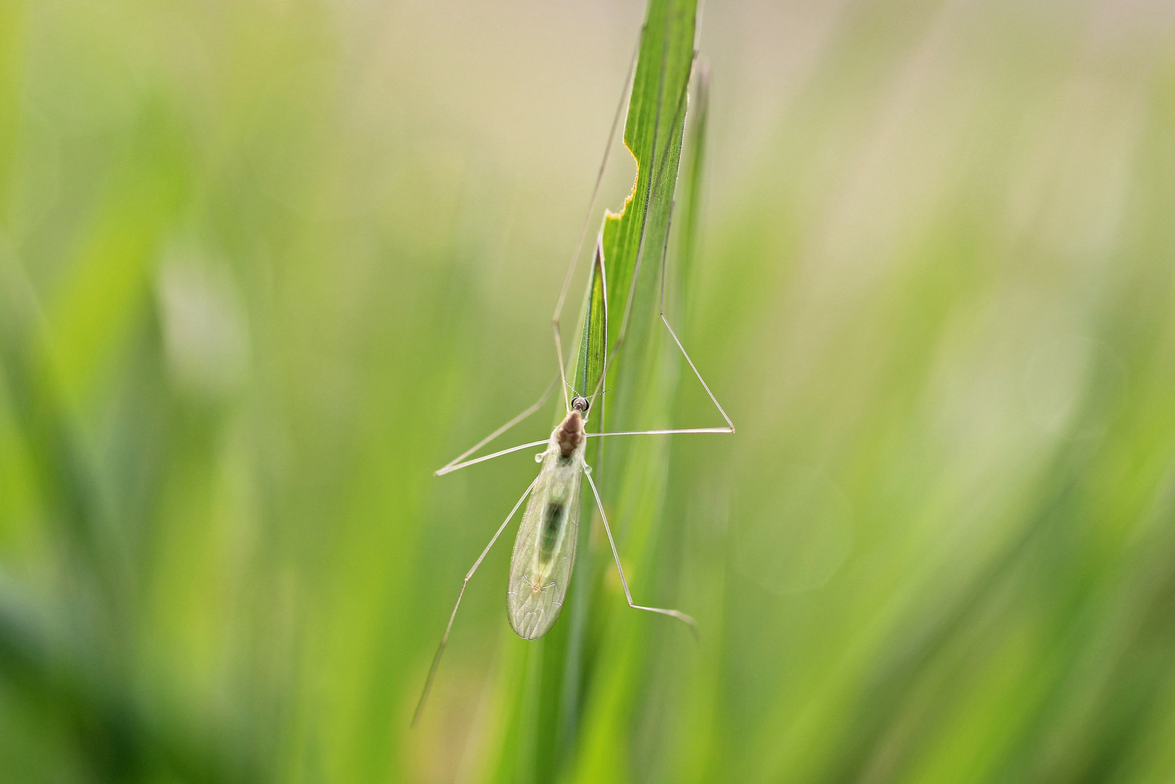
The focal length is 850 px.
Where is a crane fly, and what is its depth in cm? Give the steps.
Location: (568, 448)
Edges: (413, 721), (695, 53)
Span in pixels = √((695 − 413)² + (721 − 53)²) = 725 px
Actual span ≈ 4.4 cm
Depth = focal length × actual span / span in pixels = 850 × 4.4 / 725 = 5.2 cm
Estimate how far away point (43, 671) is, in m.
0.042
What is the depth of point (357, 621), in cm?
5.1
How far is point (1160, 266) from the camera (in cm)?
5.7
